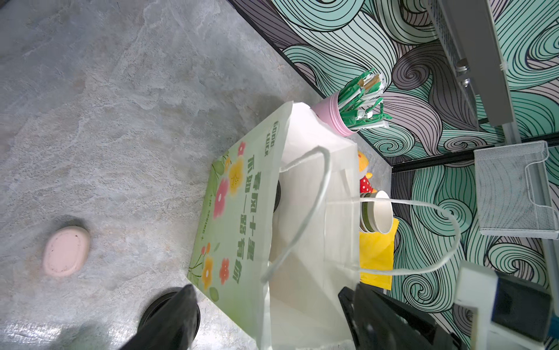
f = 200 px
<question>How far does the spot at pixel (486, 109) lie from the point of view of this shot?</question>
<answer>Approx. 0.442 m.</answer>
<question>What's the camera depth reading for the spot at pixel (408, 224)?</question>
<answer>Approx. 0.855 m.</answer>
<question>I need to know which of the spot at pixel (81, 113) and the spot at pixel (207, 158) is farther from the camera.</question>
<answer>The spot at pixel (207, 158).</answer>
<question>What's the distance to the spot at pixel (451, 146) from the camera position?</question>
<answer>Approx. 0.784 m.</answer>
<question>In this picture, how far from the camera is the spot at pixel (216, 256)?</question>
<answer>Approx. 0.230 m.</answer>
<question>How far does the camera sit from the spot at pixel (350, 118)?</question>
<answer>Approx. 0.421 m.</answer>
